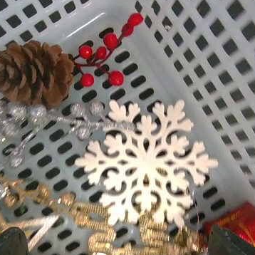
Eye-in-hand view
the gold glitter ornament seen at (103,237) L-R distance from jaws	0.011 m left
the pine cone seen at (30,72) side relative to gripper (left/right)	left
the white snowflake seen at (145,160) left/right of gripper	right
